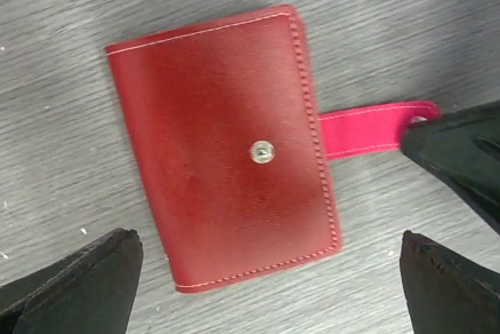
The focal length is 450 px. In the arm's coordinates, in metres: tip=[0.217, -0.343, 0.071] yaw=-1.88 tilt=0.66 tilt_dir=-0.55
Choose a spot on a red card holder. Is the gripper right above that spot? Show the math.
Red card holder: at (224, 126)
Where the gripper would land: (254, 212)
Gap right in the image: about -0.011 m
Gap up in the image: about 0.035 m
Image right, in the arm's axes = (cos(yaw), sin(yaw)) = (cos(-1.88), sin(-1.88)) = (-0.304, -0.953)
Image up, in the arm's axes = (-sin(yaw), cos(yaw)) = (0.953, -0.304)
Move = gap right * image right + gap up * image up = -0.011 * (-0.304, -0.953) + 0.035 * (0.953, -0.304) = (0.037, 0.000) m
Goal = tip + move = (0.217, -0.343) + (0.037, 0.000) = (0.254, -0.343) m
Distance to move = sqrt(0.037^2 + 0.000^2) = 0.037 m
Lined up (within 0.02 m)? 0.037 >= 0.02, so no
